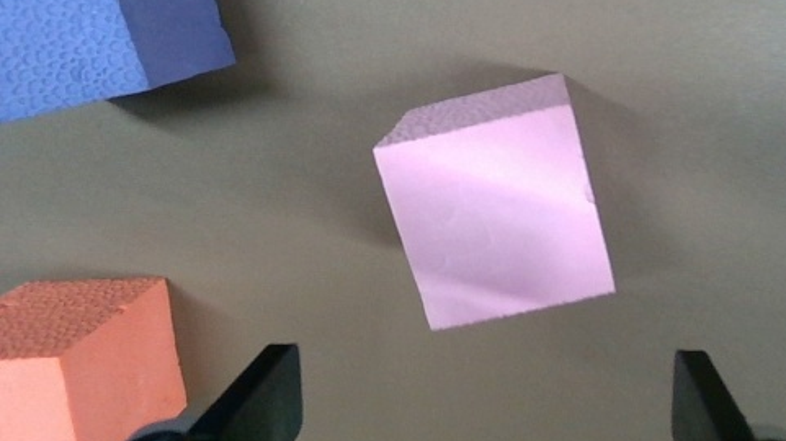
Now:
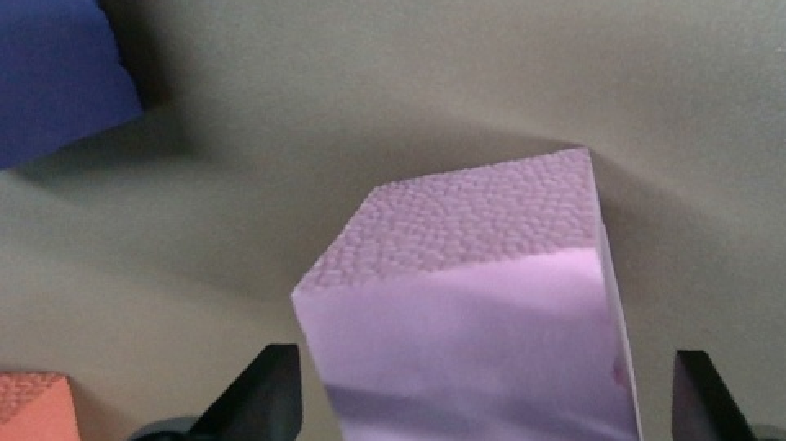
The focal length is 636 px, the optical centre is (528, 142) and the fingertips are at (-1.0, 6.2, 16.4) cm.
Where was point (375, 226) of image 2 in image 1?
[417, 122]
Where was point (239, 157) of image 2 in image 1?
[307, 93]
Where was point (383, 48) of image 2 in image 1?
[414, 7]
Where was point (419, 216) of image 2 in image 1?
[448, 113]
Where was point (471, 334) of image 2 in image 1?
[490, 170]
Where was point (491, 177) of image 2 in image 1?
[494, 93]
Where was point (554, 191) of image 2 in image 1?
[540, 91]
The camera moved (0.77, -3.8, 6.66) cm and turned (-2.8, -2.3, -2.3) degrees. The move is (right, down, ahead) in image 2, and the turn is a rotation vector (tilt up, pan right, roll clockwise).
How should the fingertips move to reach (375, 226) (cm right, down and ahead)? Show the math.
Same point in image 1: (417, 122)
Lens distortion: small
Without the rotation = (417, 122) rotated by (2.8, 2.3, 2.3) degrees = (444, 87)
Disparity in y = 87 - 226 = -139 px
Pixels from centre = 87 - 142 = -55 px
Depth = (focal length × move down - pixels from centre × move ahead) / disparity = (636 × (-3.8) - (-55) × 6.66) / (-139) = (-2416.8 - (-366.3)) / (-139) = -2050.5 / (-139) = 14.8 cm
Right of the camera = (x - centre x) × depth / focal length = (375 - 528) × 14.8 / 636 = -3.6 cm
Down from the camera = (y - centre y) × depth / focal length = (226 - 142) × 14.8 / 636 = 2.0 cm
Offset = (right, down, depth) - fingertips = (-3.6, 2.0, 14.8) - (-1.0, 6.2, 16.4) = (-2.6, -4.2, -1.6) cm
Between the fingers? no
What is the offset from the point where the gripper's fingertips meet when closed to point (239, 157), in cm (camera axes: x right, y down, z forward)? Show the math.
Same point in image 1: (307, 93)
Lens distortion: small
Without the rotation = (307, 93) rotated by (2.8, 2.3, 2.3) degrees = (337, 54)
Disparity in y = 54 - 157 = -103 px
Pixels from centre = 54 - 142 = -88 px
Depth = (focal length × move down - pixels from centre × move ahead) / disparity = (636 × (-3.8) - (-88) × 6.66) / (-103) = (-2416.8 - (-586.08)) / (-103) = -1830.72 / (-103) = 17.8 cm
Right of the camera = (x - centre x) × depth / focal length = (239 - 528) × 17.8 / 636 = -8.1 cm
Down from the camera = (y - centre y) × depth / focal length = (157 - 142) × 17.8 / 636 = 0.4 cm
Offset = (right, down, depth) - fingertips = (-8.1, 0.4, 17.8) - (-1.0, 6.2, 16.4) = (-7.1, -5.8, 1.4) cm
Between the fingers? no
